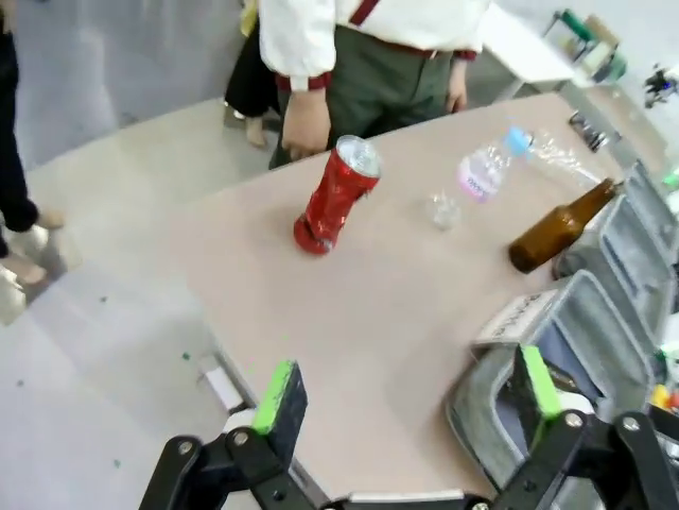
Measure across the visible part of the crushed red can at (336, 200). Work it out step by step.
Physical size ≈ 13.1 cm
Opposite edges: (310, 252), (367, 141)
Apparent size = √((367 − 310)² + (252 − 141)²) = 125 px
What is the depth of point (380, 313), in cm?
41.7
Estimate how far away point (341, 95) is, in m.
0.712
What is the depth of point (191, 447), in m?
0.096
